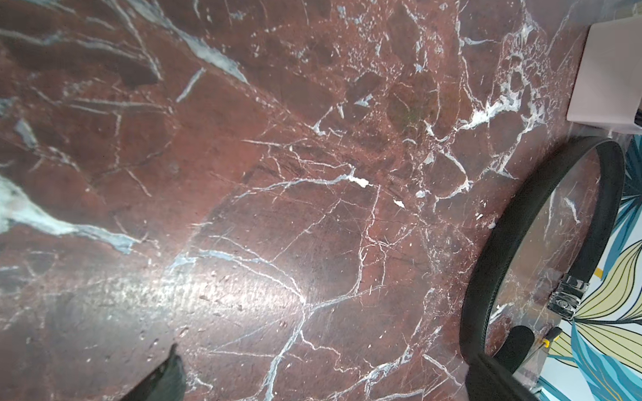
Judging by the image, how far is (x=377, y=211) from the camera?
246 mm

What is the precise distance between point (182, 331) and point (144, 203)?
0.261 ft

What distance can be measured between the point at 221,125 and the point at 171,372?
0.118 meters

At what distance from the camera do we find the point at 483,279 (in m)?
0.351

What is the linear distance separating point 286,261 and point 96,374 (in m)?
0.120

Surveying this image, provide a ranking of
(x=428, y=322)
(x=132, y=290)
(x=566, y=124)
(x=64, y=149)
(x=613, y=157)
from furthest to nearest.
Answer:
(x=613, y=157)
(x=566, y=124)
(x=428, y=322)
(x=132, y=290)
(x=64, y=149)

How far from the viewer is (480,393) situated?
86 millimetres

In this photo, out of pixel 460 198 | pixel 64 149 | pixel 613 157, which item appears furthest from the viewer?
pixel 613 157

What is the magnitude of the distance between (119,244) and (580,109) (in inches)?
21.27

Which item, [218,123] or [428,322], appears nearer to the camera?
[218,123]

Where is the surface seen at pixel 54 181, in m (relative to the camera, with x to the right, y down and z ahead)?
(-0.121, -0.008, 0.133)

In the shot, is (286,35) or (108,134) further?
(286,35)

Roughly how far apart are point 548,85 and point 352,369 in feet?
1.281

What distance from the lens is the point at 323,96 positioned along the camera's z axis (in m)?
0.194

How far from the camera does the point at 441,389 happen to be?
0.392 m

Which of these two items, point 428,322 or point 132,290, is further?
point 428,322

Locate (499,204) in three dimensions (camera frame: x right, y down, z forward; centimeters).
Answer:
(22.6, 0.5, 35.9)

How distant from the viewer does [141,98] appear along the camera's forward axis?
0.469ft

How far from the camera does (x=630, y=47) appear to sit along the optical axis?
13.74 inches

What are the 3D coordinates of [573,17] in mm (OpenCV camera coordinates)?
(310, -210, 347)

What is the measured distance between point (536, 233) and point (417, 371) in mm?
283

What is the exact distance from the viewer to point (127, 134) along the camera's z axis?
14.3cm

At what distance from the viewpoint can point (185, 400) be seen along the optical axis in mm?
192
